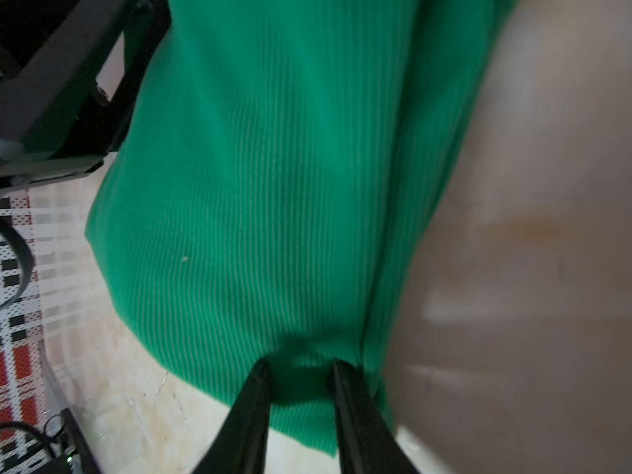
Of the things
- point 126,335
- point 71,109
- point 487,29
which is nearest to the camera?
point 487,29

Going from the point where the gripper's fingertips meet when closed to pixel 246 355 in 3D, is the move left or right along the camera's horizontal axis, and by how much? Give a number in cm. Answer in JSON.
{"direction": "left", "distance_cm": 1.8}

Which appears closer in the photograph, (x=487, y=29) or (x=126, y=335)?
(x=487, y=29)

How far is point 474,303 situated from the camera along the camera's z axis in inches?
3.02

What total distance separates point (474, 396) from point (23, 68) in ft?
0.571

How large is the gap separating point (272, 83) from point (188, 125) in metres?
0.038

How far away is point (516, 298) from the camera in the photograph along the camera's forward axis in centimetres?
7.1

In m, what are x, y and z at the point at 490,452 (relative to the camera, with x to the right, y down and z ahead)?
(0.050, 0.058, 0.080)

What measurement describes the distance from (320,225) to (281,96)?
35 millimetres

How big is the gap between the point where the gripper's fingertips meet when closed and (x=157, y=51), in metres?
0.132

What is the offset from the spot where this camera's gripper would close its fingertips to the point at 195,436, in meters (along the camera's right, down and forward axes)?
(-0.076, 0.079, 0.084)

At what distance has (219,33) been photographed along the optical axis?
3.04 inches

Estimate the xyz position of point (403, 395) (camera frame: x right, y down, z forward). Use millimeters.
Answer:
(29, 50, 93)

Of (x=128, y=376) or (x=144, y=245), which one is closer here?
(x=144, y=245)

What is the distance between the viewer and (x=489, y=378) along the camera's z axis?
3.05 inches

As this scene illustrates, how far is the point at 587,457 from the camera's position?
0.068 meters

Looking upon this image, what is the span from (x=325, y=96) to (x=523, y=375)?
8.4 centimetres

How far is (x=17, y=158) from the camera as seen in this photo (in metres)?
0.081

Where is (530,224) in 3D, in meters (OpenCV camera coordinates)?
(0.051, -0.003, 0.067)

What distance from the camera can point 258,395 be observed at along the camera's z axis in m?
0.075

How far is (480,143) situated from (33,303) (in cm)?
79.8

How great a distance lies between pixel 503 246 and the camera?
7.1cm

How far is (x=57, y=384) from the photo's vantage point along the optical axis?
0.454 metres

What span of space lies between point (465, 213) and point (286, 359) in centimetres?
6.9

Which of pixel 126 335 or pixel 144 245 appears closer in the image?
pixel 144 245

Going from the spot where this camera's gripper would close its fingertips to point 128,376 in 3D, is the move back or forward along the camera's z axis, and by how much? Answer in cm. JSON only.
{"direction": "forward", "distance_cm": 14.7}

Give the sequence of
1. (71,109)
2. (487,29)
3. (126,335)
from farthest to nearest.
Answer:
(126,335), (71,109), (487,29)
